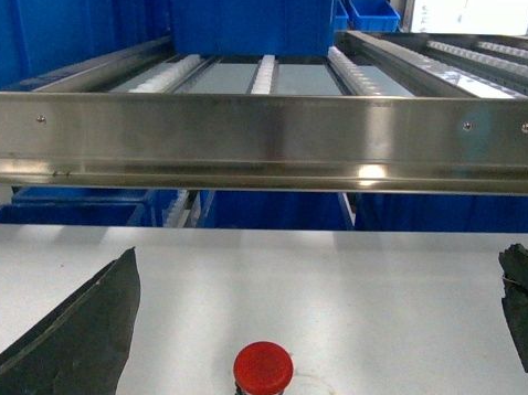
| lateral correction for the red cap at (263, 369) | Left by 0.7 inches. |
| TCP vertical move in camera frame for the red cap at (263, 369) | Down. |
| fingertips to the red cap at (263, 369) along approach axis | 4.2 inches. |
